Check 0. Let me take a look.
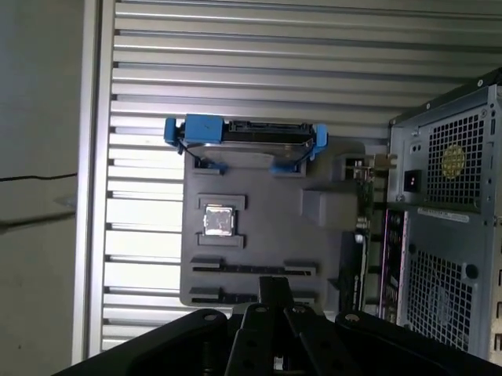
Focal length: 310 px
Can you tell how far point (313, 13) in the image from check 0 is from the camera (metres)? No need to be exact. 0.38
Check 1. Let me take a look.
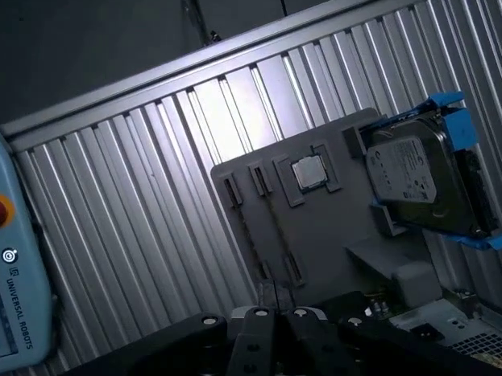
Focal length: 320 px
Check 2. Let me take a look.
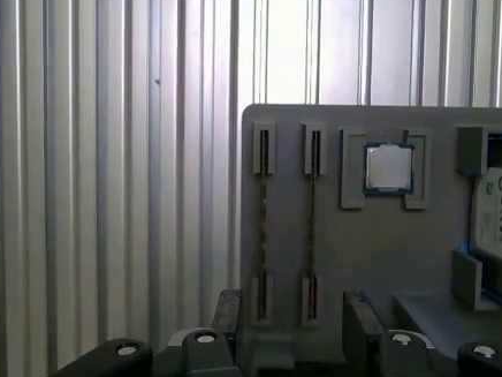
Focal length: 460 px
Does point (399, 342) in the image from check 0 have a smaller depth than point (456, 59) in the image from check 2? yes
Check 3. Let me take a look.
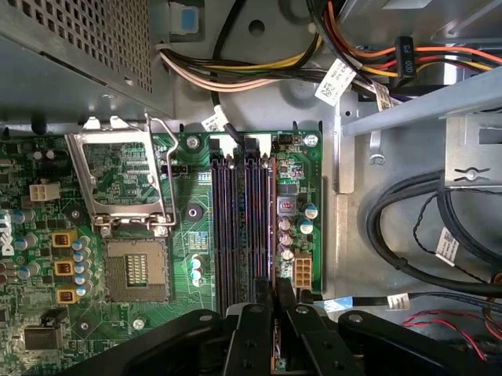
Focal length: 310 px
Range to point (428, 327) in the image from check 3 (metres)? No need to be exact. 0.21
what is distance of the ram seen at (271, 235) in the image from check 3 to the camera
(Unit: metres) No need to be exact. 0.19
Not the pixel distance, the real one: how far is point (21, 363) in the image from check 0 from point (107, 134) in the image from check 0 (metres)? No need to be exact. 1.33
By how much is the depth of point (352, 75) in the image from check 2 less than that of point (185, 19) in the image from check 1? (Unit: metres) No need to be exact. 0.71
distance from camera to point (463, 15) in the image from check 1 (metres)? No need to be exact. 0.37
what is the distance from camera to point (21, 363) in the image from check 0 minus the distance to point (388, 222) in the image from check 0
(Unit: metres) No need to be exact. 0.84
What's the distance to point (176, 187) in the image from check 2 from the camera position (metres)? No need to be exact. 0.34
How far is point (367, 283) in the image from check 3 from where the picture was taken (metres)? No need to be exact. 0.21
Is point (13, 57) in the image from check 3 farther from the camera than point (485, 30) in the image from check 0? no
